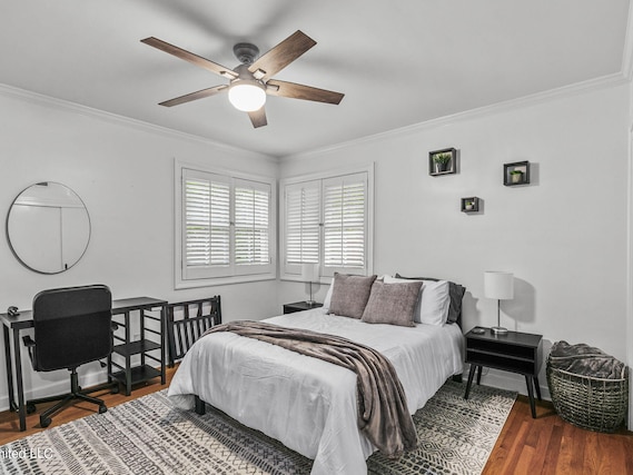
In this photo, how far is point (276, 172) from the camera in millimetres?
5445

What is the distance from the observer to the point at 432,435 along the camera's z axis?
259 cm

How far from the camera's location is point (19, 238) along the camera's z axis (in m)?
3.07

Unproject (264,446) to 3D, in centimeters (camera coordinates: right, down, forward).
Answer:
(-35, 140, 245)

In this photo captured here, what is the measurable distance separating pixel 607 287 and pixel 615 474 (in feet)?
4.46

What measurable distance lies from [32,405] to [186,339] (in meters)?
1.49

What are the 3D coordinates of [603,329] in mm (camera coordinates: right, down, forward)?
(2267, 730, 2940)

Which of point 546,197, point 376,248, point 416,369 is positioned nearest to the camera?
point 416,369

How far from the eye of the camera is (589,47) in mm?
2431

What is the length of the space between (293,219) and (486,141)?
2672 millimetres

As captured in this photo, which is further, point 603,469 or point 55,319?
point 55,319

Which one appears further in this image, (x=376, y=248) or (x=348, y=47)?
(x=376, y=248)

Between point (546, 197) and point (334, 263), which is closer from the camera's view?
point (546, 197)

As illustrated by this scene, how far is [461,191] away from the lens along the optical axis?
146 inches

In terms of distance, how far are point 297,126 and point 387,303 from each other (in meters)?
2.09

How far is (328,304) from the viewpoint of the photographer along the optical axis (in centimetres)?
390

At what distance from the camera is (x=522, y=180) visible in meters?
3.26

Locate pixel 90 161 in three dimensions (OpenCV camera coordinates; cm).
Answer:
(-217, -73, 351)

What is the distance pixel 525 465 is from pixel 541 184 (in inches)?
86.5

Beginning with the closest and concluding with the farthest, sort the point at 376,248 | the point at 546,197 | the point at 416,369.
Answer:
the point at 416,369 < the point at 546,197 < the point at 376,248

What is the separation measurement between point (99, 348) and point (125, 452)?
2.96 ft

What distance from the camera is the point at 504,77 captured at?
2862mm

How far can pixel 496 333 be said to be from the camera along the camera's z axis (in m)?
3.19
